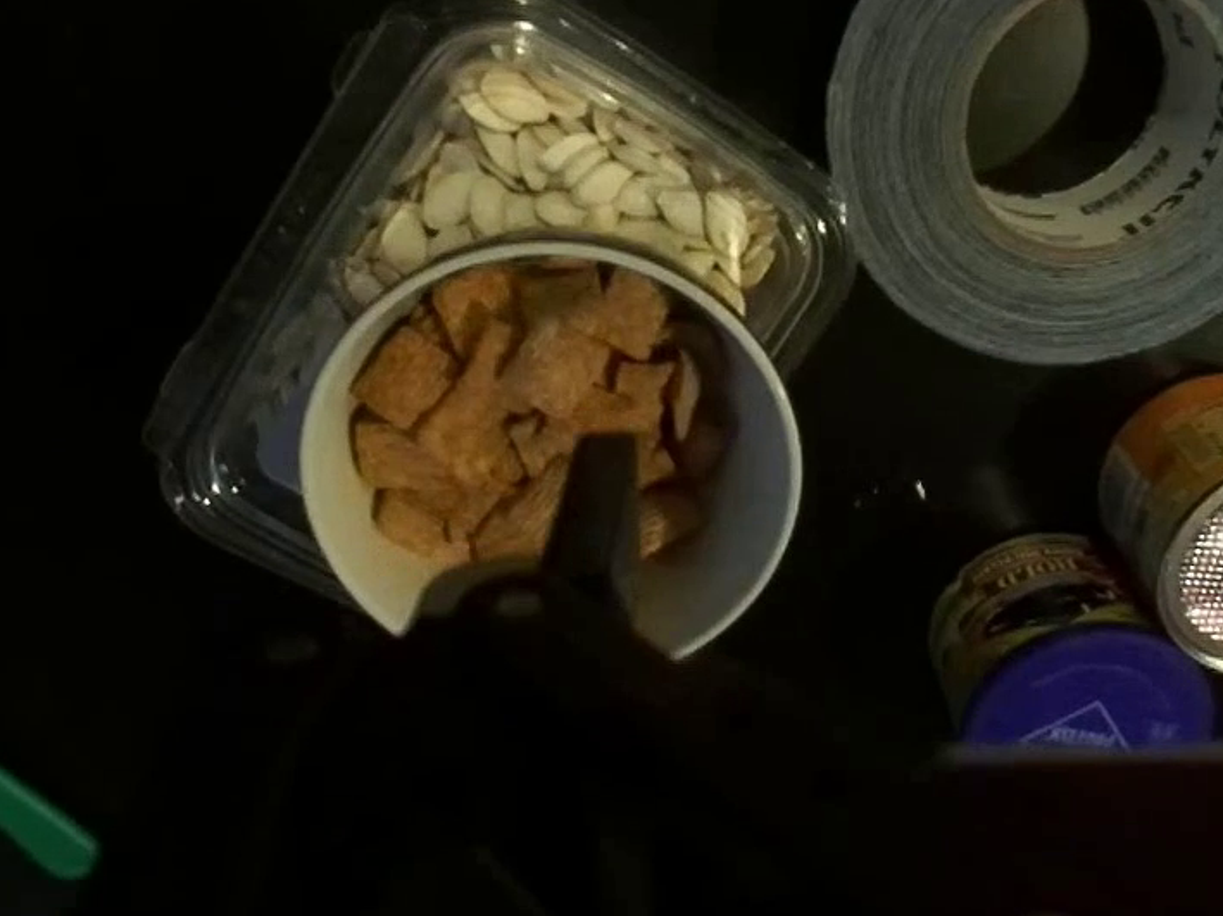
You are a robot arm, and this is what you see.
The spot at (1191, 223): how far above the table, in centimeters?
4.7
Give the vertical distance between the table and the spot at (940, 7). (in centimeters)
5.0
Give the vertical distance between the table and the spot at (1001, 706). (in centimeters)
6.7
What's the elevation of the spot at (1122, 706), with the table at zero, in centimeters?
6.8
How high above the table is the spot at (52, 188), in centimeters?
0.0
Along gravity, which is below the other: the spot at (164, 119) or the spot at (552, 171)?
spot at (164, 119)
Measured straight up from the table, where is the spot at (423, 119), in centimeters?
6.2
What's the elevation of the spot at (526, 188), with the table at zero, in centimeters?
4.7
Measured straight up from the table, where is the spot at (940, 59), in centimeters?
5.0
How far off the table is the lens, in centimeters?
39.1
